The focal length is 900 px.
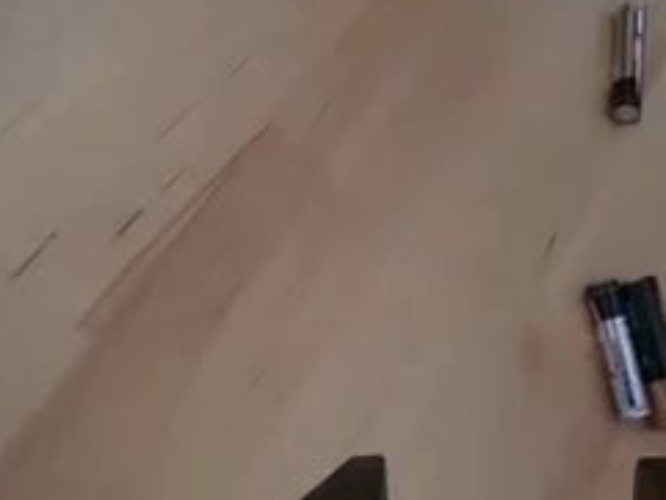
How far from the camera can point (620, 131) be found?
29.9 centimetres

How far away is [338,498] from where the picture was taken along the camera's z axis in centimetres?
9.0

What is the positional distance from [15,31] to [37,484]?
0.100m

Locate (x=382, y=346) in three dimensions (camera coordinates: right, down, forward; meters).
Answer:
(0.013, 0.026, 0.234)

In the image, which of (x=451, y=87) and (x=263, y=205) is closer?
(x=263, y=205)

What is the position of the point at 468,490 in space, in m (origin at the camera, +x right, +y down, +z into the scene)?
(0.037, 0.065, 0.235)

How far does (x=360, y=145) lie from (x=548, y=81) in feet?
0.256

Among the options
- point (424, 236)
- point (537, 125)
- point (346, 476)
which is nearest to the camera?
point (346, 476)

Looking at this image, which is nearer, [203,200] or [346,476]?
[346,476]

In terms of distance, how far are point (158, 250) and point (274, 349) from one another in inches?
1.42

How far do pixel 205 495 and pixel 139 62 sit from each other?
0.104 metres

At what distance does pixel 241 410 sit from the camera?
0.213 m

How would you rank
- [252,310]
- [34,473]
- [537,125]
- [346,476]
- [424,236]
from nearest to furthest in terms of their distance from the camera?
[346,476] → [34,473] → [252,310] → [424,236] → [537,125]

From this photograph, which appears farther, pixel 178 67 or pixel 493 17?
pixel 493 17

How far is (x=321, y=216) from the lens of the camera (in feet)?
0.776

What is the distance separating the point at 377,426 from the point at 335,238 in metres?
0.050

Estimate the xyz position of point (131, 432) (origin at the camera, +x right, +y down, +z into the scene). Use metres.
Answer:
(-0.044, 0.040, 0.200)

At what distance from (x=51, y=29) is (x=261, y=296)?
77 mm

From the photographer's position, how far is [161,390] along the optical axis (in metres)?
0.205

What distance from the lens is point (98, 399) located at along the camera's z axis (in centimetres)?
19.9

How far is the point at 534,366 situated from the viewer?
25.6 centimetres

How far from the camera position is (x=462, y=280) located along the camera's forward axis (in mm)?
252

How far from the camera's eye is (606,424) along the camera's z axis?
263 millimetres
